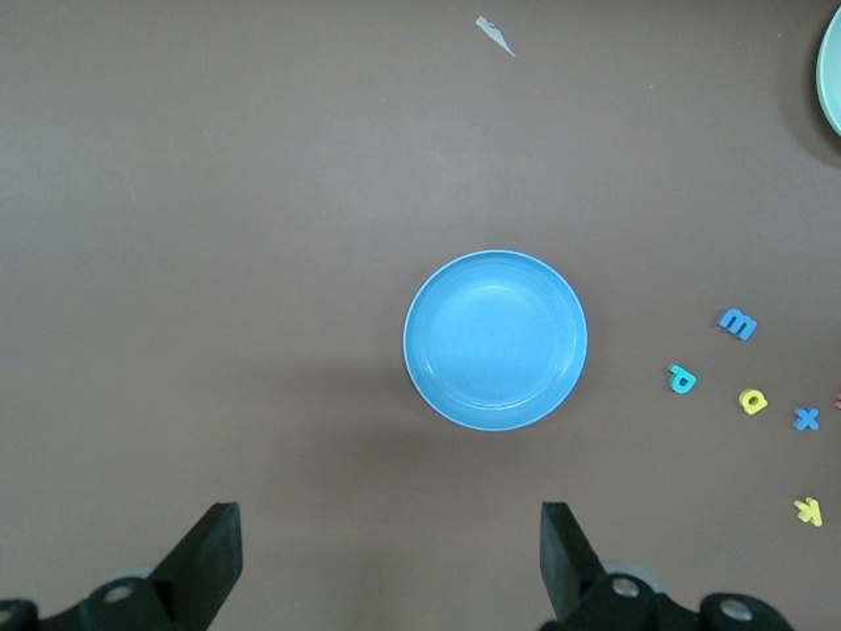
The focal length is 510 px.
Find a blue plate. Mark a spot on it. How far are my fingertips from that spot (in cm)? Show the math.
Where the fingertips would meet: at (392, 513), depth ≈ 16.4 cm
Blue plate: at (494, 334), depth ≈ 56.5 cm
Forward = object depth - fingertip depth = 56.5 - 16.4 = 40.1 cm
Right of the fingertips ≈ 8.8 cm
Down from the fingertips ≈ -4.7 cm
Straight-line distance = sqrt(forward^2 + right^2 + down^2) = sqrt(40.1^2 + 8.8^2 + (-4.7)^2) = 41.3 cm
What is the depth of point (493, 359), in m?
0.568
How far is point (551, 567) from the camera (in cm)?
13.8
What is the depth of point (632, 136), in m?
0.545
